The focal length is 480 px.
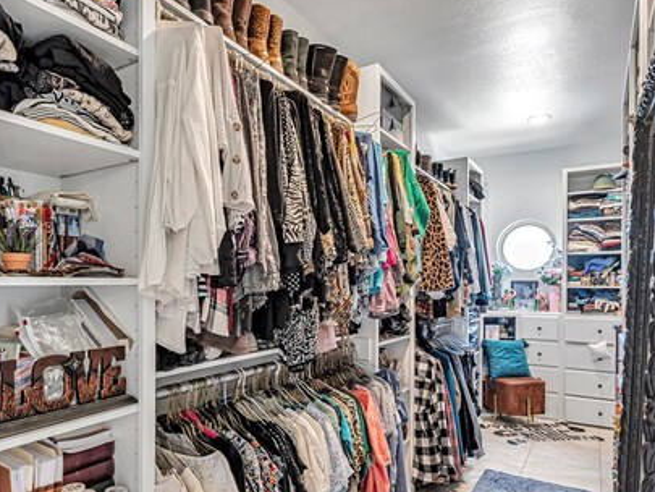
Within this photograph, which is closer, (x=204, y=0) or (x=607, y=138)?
(x=204, y=0)

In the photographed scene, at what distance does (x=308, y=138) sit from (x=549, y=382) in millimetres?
4153

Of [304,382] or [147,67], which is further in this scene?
[304,382]

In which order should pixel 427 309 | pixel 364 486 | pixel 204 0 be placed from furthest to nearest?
pixel 427 309, pixel 364 486, pixel 204 0

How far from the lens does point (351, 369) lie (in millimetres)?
2424

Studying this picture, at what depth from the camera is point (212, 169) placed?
1249 millimetres

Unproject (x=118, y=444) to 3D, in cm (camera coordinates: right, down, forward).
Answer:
(-58, 55, 126)

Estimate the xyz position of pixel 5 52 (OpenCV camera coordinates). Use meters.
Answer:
(-0.70, -0.42, 1.02)

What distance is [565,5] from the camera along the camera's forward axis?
8.72 ft

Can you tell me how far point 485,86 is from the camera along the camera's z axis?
371 cm

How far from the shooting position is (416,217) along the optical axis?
8.64 ft

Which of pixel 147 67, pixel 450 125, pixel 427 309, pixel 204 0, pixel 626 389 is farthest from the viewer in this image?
pixel 450 125

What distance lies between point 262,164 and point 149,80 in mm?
389

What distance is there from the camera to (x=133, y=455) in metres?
1.23

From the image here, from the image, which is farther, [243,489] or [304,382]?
[304,382]

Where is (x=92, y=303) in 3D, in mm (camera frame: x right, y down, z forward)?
(-668, 164, 1319)

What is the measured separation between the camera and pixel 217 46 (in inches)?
54.0

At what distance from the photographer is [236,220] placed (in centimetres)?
135

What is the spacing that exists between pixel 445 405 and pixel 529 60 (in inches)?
90.1

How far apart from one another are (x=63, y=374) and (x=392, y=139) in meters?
2.12

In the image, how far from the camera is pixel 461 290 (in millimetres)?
3606

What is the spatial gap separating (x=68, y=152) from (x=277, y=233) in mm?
610

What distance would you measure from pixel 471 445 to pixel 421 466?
526 millimetres
